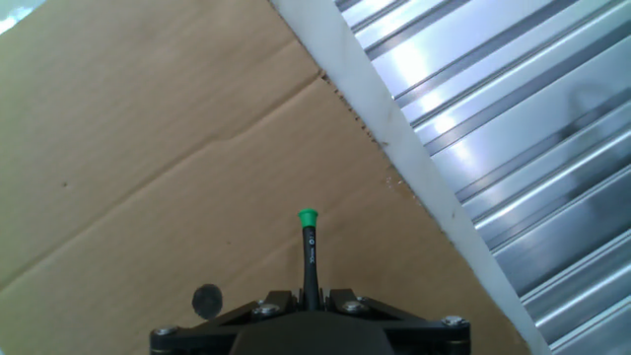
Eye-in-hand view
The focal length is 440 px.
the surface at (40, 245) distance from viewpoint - 11.8 in
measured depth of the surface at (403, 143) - 12.1 in
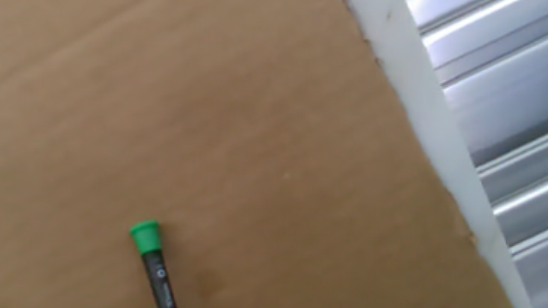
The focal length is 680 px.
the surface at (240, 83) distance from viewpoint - 10.6 in
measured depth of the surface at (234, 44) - 10.5 in
